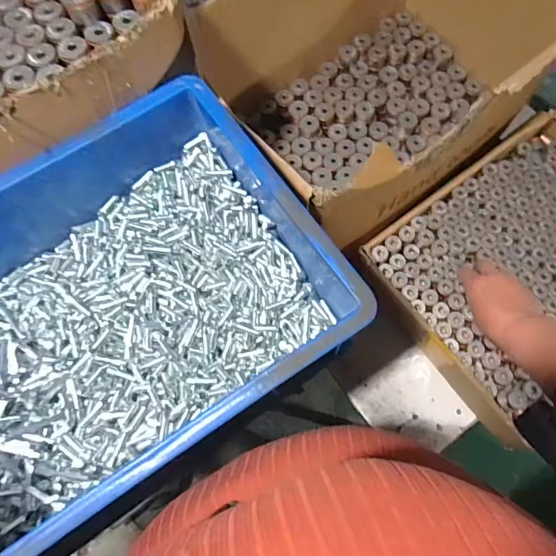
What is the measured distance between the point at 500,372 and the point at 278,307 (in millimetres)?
337

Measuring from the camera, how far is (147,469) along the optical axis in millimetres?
323

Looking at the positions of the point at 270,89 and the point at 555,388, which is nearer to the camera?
the point at 555,388

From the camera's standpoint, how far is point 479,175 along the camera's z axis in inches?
25.41

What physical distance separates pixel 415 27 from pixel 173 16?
58.5cm

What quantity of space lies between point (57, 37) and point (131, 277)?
241 mm

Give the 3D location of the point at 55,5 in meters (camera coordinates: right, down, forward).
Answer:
(-0.215, -0.268, 0.445)

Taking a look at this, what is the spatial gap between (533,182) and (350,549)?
25.27 inches

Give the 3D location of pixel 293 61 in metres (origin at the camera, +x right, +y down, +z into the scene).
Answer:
(0.029, -0.377, 0.746)

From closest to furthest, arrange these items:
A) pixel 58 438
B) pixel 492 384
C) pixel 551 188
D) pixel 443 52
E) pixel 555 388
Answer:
pixel 555 388
pixel 58 438
pixel 492 384
pixel 551 188
pixel 443 52

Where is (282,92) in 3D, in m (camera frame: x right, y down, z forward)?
(0.010, -0.336, 0.783)

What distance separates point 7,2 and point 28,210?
0.681 feet

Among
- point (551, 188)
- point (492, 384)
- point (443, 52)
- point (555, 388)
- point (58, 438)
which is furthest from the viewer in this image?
point (443, 52)

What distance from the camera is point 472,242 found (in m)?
0.614

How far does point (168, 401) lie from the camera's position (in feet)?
1.450

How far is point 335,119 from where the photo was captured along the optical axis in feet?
2.531

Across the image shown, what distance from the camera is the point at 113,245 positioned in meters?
0.483

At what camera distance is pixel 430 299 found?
24.30 inches

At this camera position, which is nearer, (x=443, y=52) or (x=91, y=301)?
(x=91, y=301)

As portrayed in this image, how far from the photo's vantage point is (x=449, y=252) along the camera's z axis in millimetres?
631

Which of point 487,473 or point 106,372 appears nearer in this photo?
point 106,372

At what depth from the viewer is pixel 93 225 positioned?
489 mm

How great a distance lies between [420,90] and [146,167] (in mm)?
536
